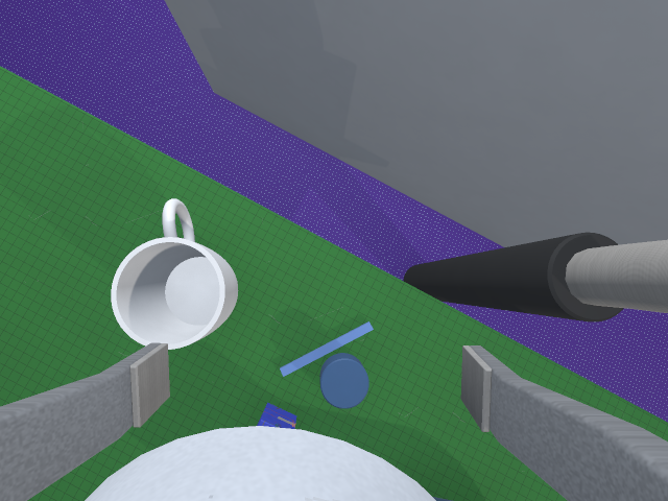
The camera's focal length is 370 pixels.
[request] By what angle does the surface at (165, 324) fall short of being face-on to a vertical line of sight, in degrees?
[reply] 84
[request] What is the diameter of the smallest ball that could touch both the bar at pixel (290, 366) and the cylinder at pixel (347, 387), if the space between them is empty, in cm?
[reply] 0.5
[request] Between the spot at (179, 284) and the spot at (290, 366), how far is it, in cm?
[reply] 13.7
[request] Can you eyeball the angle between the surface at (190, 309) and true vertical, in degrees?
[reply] 90
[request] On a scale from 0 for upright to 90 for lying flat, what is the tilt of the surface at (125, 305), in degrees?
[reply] 0
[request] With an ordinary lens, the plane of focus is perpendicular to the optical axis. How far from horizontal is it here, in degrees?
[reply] 6
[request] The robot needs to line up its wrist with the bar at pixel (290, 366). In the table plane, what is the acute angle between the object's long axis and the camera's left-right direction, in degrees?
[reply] 27
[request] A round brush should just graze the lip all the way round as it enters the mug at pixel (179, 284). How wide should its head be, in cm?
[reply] 7.9
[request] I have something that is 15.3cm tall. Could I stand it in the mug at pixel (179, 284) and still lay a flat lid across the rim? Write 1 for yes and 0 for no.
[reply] 0
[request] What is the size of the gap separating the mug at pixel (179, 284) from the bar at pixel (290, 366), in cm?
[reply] 7.1
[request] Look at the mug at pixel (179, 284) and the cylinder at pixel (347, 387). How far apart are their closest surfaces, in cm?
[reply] 10.0
